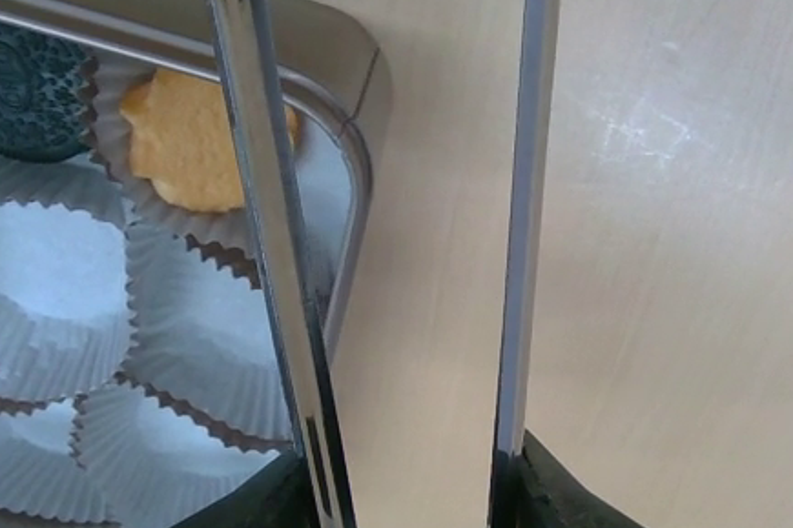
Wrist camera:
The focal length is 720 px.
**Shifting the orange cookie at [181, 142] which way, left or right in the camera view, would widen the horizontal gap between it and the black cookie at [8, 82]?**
Right

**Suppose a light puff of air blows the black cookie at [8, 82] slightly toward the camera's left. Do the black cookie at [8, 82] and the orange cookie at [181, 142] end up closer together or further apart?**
Further apart

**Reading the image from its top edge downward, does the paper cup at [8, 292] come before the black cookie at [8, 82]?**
No

